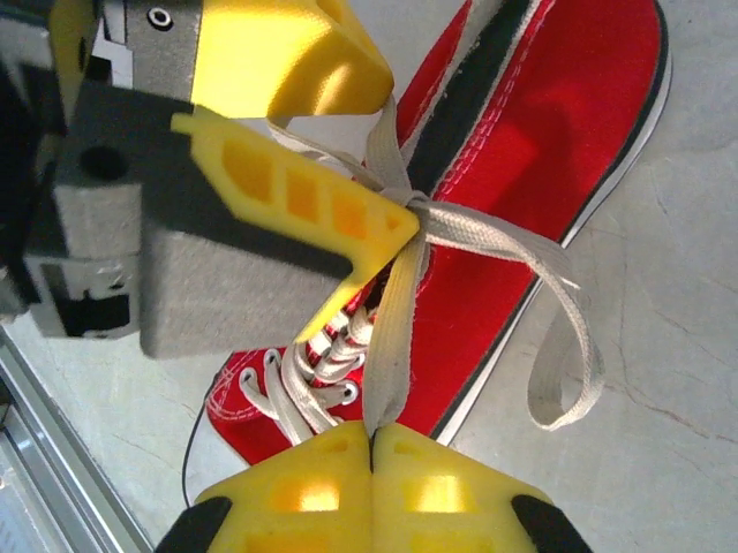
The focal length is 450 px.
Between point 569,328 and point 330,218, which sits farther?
point 569,328

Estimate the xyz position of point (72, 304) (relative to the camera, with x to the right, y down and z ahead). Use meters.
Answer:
(-0.056, 0.005, 0.086)

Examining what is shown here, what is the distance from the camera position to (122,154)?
0.07 metres

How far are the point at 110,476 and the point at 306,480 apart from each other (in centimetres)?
28.9

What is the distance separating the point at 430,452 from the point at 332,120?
162 mm

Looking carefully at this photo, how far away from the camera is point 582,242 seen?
0.498 feet

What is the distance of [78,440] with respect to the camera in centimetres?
31.1

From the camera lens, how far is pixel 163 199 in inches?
2.53

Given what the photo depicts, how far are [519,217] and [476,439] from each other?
0.09m

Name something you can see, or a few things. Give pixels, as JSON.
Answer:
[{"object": "taut lace", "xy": [392, 334]}]

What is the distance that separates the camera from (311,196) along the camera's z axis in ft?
0.28

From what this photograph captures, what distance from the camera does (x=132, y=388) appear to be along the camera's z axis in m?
0.28

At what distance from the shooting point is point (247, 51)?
122mm

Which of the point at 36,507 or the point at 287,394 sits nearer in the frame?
the point at 287,394

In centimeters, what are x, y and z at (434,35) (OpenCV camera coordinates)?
(2.8, -9.5, 17.6)

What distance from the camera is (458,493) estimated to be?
7.0 cm

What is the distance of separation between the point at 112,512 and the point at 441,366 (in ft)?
0.88

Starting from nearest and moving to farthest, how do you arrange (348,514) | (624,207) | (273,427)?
(348,514) < (624,207) < (273,427)
